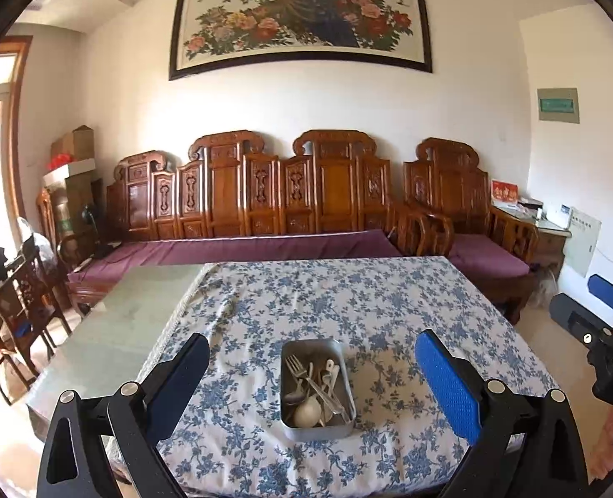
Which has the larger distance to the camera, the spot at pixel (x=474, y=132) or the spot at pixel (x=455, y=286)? The spot at pixel (x=474, y=132).
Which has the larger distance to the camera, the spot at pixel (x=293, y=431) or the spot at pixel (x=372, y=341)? The spot at pixel (x=372, y=341).
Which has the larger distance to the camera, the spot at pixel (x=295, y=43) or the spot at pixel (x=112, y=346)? The spot at pixel (x=295, y=43).
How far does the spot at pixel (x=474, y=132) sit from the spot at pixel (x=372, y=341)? Roughly 1782mm.
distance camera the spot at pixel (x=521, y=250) 1191mm.
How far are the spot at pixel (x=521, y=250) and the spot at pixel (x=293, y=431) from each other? Straight line: 1651mm.
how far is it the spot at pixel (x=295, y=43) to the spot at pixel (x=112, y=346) Close to 1839mm.
